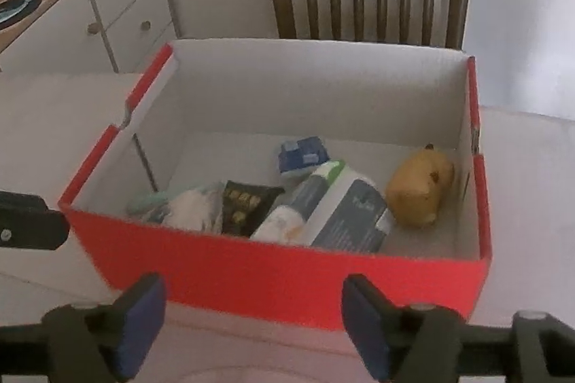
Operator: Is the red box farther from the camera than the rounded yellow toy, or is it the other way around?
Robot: That's the rounded yellow toy.
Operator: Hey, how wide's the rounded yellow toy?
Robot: Around 4.8 centimetres, I'd say.
